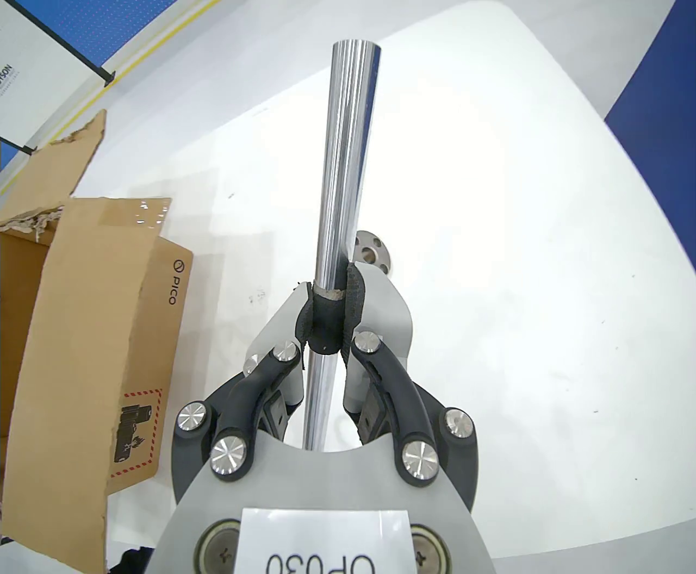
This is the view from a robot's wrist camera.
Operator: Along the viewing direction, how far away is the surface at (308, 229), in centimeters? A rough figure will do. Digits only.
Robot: 33
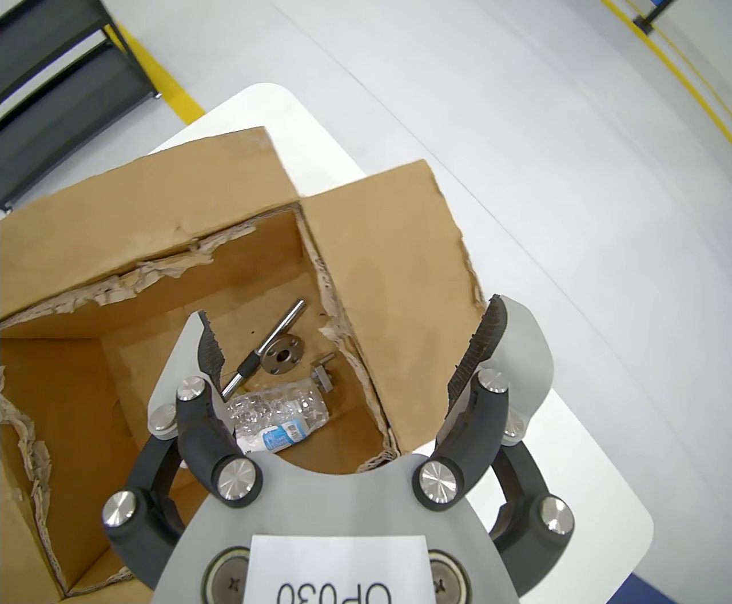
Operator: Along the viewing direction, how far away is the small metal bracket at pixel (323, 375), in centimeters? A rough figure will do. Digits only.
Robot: 35
